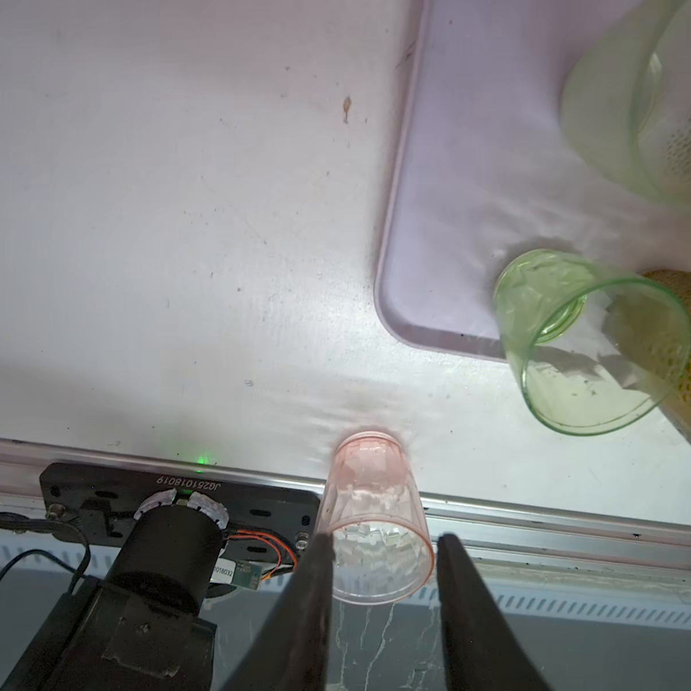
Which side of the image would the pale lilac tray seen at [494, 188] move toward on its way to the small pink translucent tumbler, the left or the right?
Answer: left
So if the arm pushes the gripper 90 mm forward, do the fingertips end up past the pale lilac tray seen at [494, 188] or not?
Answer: no
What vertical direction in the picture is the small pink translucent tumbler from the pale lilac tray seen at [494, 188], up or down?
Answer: down
